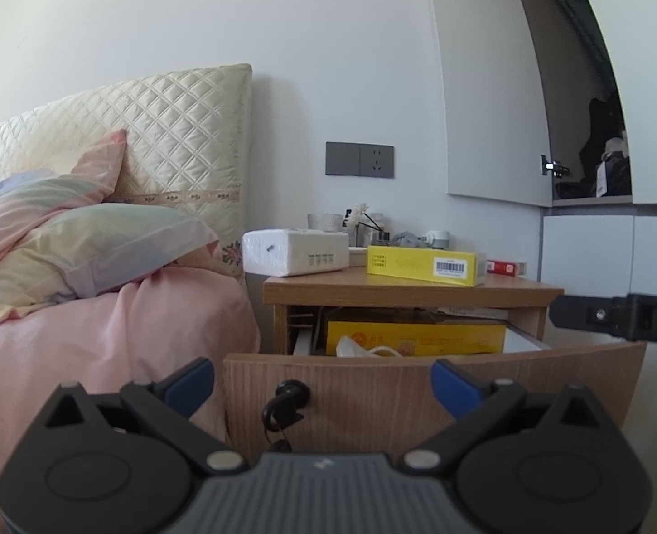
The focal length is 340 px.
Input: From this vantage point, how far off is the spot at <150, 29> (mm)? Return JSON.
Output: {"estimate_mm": 719}
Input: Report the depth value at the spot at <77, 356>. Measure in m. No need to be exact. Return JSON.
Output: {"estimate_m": 0.19}
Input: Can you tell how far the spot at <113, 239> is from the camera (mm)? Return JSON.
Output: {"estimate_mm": 355}
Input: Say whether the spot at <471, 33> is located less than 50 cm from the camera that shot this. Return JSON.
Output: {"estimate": false}
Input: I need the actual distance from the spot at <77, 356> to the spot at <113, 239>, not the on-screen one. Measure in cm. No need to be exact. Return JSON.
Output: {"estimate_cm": 21}
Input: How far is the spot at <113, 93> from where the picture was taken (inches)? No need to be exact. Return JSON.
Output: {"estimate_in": 25}
